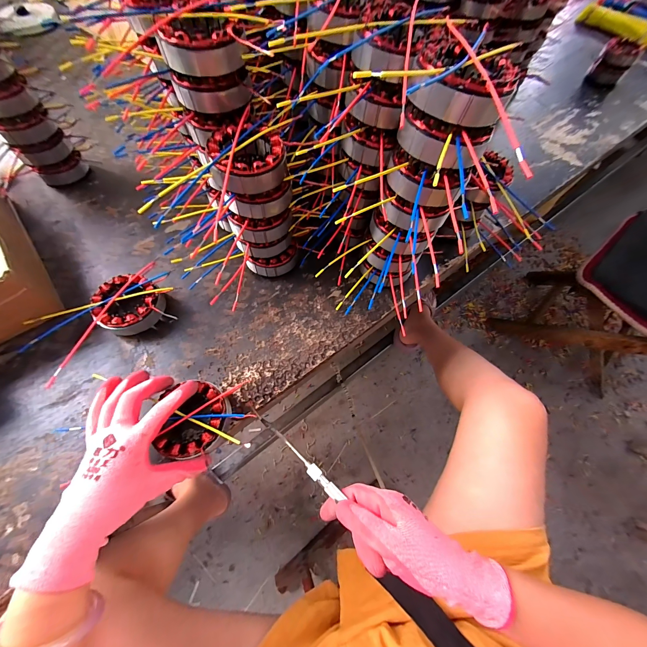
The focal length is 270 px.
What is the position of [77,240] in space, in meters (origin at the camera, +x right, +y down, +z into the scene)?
(-0.419, -0.141, 0.468)

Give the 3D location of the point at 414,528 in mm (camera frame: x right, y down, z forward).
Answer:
(81, 183, 246)

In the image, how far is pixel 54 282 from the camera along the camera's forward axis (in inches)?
16.97

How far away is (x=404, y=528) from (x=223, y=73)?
47.8cm

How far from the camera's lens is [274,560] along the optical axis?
2.394ft

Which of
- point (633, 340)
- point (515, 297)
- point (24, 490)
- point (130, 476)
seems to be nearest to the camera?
point (130, 476)

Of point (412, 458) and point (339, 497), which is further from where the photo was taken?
point (412, 458)

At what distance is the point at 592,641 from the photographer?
0.719ft

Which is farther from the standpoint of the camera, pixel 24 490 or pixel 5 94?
pixel 5 94

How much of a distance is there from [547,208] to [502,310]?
450mm

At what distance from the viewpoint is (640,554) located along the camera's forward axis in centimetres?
73.5

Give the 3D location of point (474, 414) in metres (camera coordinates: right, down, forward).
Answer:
(0.249, 0.150, 0.451)

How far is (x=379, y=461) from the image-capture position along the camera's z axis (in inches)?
32.73

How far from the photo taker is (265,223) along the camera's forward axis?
358 mm

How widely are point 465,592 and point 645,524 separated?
0.985 metres

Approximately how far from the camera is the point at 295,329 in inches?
16.31

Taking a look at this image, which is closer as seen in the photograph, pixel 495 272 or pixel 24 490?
pixel 24 490

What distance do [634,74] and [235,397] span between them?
4.540 ft

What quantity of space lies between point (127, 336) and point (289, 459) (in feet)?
2.024

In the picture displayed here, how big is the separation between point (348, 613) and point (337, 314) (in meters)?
0.393

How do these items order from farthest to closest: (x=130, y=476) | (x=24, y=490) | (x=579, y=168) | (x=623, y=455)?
(x=623, y=455)
(x=579, y=168)
(x=24, y=490)
(x=130, y=476)

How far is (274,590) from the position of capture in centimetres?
70.0

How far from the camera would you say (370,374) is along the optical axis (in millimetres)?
941
